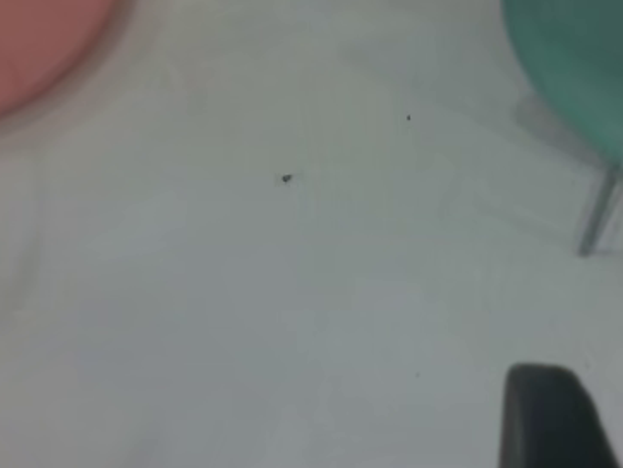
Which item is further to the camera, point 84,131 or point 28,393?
point 84,131

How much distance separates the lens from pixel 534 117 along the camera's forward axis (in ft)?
1.606

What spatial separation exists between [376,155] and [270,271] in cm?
7.6

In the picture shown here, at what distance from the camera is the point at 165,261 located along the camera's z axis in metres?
0.488

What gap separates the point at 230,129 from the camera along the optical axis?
51.3 cm

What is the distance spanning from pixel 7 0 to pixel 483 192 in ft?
0.926

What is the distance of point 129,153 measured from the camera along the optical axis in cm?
51.6

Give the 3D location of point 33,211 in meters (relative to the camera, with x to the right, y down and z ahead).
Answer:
(-0.136, -0.011, 0.510)

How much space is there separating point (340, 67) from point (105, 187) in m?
0.131

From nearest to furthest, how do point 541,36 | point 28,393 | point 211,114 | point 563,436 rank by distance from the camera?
point 563,436
point 541,36
point 28,393
point 211,114

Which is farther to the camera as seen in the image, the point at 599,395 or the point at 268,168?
the point at 268,168

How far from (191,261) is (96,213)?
0.057m

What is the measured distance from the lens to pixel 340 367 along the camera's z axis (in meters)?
0.453

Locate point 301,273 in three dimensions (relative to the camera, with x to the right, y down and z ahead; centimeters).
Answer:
(-0.5, 1.8, 47.5)

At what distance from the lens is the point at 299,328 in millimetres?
464

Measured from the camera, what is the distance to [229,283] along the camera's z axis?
478 millimetres

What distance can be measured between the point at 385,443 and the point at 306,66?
194 mm

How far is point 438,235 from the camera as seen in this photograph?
47.2 cm

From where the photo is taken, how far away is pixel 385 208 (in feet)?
1.581

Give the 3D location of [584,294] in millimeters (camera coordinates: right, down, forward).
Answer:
(116, 25, 451)

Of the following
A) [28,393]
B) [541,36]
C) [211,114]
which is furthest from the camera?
[211,114]

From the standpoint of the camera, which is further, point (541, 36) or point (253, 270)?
point (253, 270)
